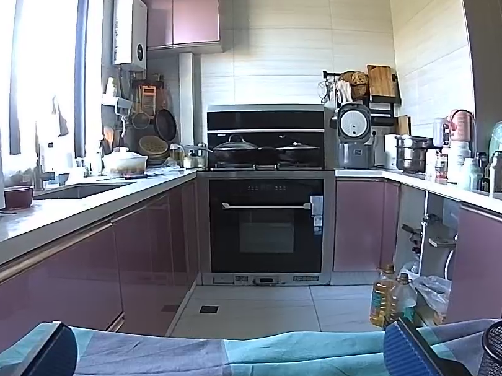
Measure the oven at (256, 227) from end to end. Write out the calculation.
Physical size ≈ 84.2 cm
Edge pixels: (202, 227), (333, 228)
Size in pixels = √((333 - 202)² + (228 - 227)²) = 131 px
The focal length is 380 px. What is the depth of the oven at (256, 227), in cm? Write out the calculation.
Depth = focal length × physical size / size in pixels = 380 × 84.2 / 131 = 244.2 cm
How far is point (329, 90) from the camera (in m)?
2.696
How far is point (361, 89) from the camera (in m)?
2.639
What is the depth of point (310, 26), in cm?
265.2
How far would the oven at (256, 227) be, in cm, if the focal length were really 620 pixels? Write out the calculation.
Depth = focal length × physical size / size in pixels = 620 × 84.2 / 131 = 398.5 cm
